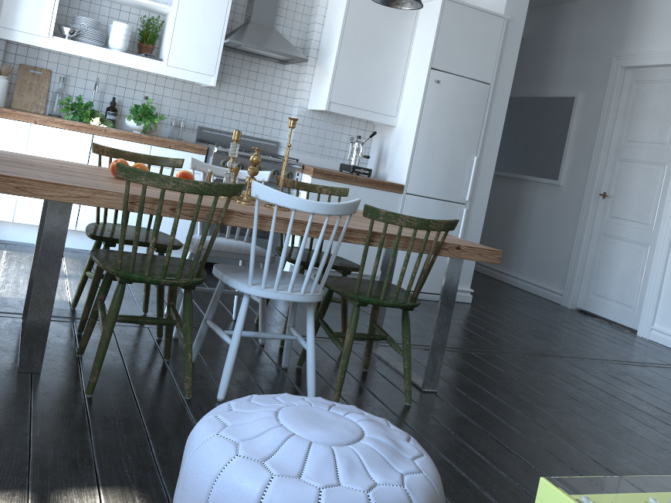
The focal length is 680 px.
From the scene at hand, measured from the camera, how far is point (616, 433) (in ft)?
10.6

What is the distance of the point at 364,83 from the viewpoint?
5.30 meters

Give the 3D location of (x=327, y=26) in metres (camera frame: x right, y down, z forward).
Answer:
(-0.06, -1.83, 5.38)

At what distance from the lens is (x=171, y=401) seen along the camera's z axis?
2535 millimetres

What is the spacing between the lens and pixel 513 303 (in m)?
6.25

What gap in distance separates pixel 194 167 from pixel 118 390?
53.5 inches

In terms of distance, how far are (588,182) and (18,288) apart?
16.9 feet

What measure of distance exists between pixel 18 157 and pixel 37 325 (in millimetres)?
859

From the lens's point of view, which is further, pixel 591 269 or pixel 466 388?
pixel 591 269

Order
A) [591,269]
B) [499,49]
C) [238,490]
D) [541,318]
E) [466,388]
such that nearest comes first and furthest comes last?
[238,490] < [466,388] < [499,49] < [541,318] < [591,269]

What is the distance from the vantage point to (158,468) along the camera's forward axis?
2.05 meters

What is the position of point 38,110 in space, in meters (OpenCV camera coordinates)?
(-2.16, -1.02, 4.85)

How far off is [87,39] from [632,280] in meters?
4.92

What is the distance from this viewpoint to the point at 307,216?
2918 mm

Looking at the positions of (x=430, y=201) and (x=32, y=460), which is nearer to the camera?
(x=32, y=460)

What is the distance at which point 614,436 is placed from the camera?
318 cm

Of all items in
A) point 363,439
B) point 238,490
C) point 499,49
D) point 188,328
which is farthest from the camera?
point 499,49

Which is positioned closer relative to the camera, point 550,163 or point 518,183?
point 550,163

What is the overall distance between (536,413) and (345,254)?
2.22m

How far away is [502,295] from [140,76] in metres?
3.84

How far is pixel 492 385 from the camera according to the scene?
3.58 meters

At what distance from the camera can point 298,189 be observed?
3.82 m

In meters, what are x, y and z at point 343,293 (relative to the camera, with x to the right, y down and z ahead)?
(0.03, 0.17, 2.90)
